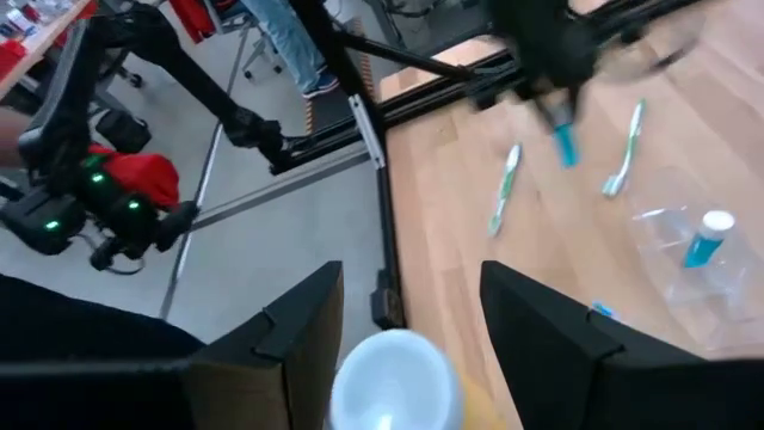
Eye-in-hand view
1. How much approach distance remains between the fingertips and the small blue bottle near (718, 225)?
0.251 m
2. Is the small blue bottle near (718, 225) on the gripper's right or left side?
right
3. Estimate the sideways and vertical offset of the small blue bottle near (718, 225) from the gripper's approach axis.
0.318 m right / 0.088 m down
